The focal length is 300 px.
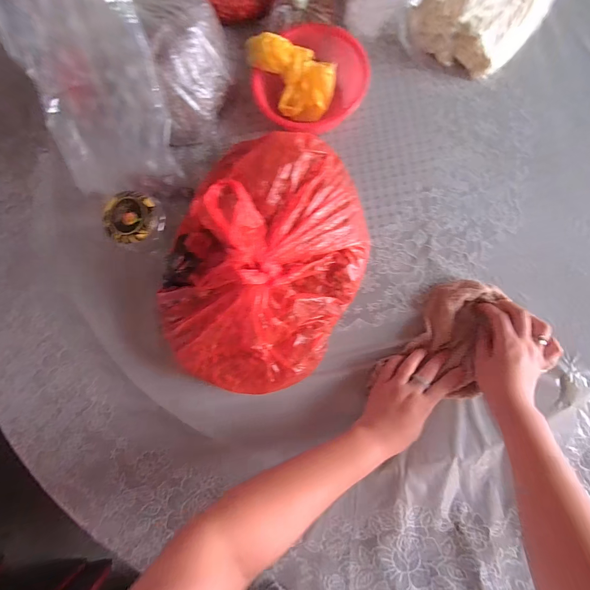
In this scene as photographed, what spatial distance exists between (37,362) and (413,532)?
70.3 cm

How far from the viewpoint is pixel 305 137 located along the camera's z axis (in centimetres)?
43.6

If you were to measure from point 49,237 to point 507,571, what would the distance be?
943mm

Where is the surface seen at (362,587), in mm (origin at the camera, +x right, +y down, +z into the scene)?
(103, 446, 460)

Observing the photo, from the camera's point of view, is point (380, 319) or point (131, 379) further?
point (131, 379)

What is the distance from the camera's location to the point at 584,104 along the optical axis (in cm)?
48.0

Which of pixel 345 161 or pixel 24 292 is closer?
pixel 345 161

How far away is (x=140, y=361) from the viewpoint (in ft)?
1.695

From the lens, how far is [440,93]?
1.646 ft

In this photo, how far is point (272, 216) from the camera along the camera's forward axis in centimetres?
42.3

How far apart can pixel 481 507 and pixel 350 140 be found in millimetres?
605

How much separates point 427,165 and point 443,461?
45.6 cm

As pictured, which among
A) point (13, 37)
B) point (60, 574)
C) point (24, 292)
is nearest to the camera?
point (13, 37)

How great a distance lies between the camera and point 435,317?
450mm

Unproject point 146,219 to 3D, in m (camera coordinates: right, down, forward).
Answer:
(-0.200, -0.102, 0.409)

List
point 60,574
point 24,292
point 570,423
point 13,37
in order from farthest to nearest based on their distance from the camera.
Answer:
point 60,574
point 24,292
point 570,423
point 13,37

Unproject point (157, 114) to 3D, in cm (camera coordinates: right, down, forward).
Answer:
(-19.7, -25.7, 43.2)

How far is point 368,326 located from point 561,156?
0.395m

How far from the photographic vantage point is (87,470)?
525 mm

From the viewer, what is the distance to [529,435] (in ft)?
1.151

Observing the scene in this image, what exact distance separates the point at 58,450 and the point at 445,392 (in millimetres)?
658

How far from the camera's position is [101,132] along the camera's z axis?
459 millimetres
